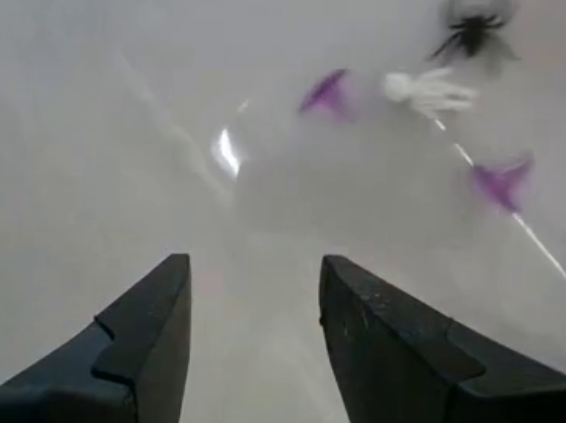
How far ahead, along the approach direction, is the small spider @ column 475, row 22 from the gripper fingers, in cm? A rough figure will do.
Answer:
roughly 12 centimetres
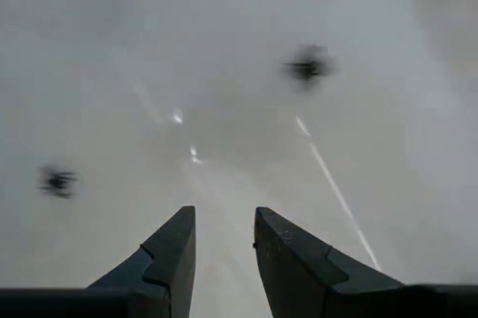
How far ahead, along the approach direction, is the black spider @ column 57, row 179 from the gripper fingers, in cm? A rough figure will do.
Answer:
roughly 16 centimetres
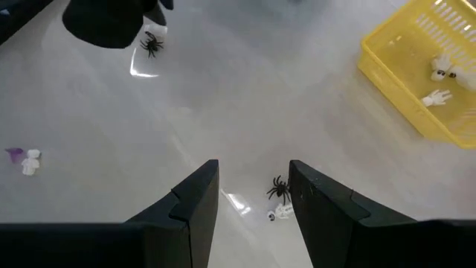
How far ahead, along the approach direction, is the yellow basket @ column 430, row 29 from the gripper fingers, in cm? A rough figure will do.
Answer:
roughly 22 centimetres
